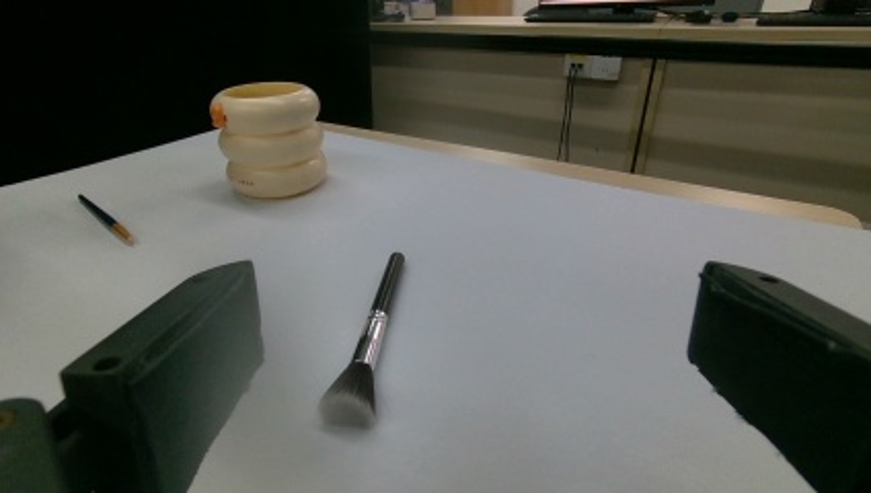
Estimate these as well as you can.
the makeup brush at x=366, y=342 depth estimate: 25 centimetres.
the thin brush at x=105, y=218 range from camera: 40 centimetres.
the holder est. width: 10 centimetres.
